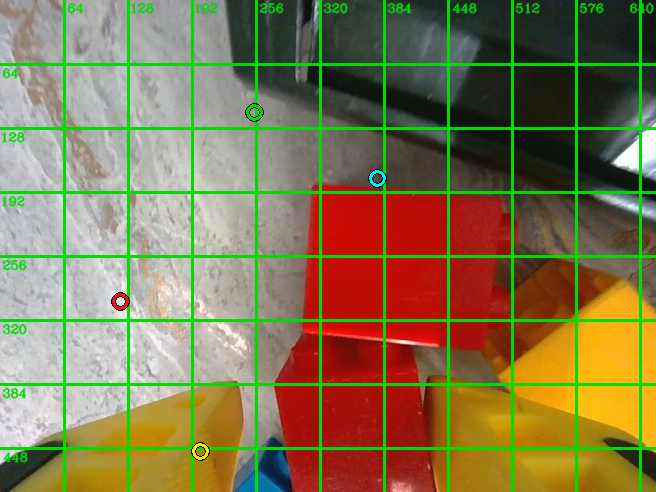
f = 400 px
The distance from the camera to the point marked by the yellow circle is 7cm.
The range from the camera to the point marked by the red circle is 12cm.
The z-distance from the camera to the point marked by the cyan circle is 11cm.
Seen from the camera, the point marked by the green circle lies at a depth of 11cm.
